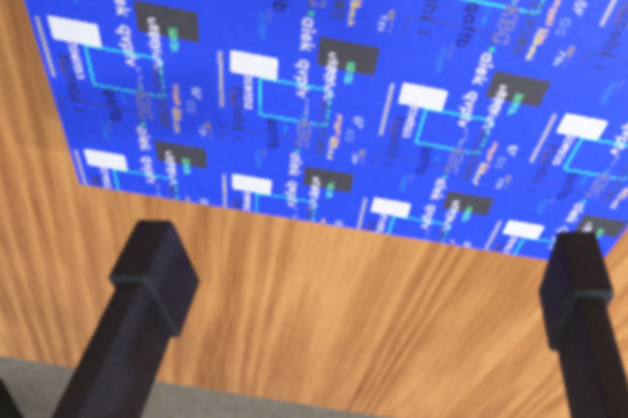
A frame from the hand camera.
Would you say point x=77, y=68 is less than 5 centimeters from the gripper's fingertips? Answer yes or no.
no
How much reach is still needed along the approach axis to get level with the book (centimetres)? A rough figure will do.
7 centimeters
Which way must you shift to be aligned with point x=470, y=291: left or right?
right
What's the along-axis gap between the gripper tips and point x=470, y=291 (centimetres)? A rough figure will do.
10 centimeters
